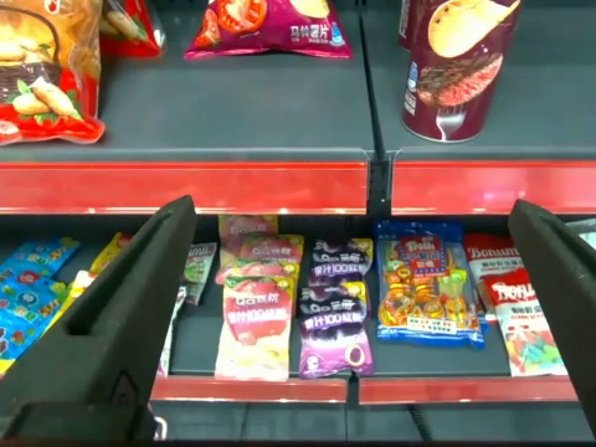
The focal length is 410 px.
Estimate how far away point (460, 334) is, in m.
0.617
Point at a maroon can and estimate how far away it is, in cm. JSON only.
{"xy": [462, 30], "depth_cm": 25.4}
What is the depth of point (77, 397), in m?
0.062
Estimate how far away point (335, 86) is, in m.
0.364
